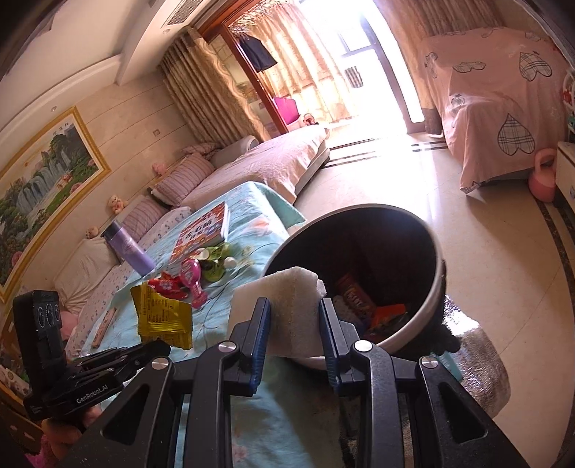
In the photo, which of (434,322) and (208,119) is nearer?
(434,322)

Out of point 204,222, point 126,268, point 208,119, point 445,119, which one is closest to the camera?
point 204,222

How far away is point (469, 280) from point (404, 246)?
581mm

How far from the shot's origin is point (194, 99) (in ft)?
7.583

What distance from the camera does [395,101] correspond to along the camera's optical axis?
165.1 cm

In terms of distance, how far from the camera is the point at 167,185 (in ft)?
6.811

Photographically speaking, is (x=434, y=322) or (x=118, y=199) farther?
(x=118, y=199)

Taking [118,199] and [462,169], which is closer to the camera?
[462,169]

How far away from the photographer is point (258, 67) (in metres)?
2.486

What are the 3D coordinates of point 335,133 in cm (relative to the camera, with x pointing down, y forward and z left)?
(-135.4, 277.3, -64.0)

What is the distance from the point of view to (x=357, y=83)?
8.721 ft

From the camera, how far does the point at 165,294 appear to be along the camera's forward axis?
36.0 cm

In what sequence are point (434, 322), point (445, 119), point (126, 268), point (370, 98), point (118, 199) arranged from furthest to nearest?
point (370, 98), point (118, 199), point (126, 268), point (445, 119), point (434, 322)

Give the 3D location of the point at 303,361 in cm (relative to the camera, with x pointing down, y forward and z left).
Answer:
(10.5, 16.5, -1.3)

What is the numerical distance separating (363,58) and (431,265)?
137.10 inches

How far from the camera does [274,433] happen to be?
0.125m

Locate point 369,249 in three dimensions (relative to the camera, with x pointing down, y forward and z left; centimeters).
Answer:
(2.1, 29.9, -11.4)

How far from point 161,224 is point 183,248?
155.6 centimetres

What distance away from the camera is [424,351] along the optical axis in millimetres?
153

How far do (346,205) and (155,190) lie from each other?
1967 millimetres

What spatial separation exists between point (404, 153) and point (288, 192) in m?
0.973

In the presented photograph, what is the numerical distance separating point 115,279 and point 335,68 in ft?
12.220

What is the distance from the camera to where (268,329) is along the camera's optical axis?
103 mm
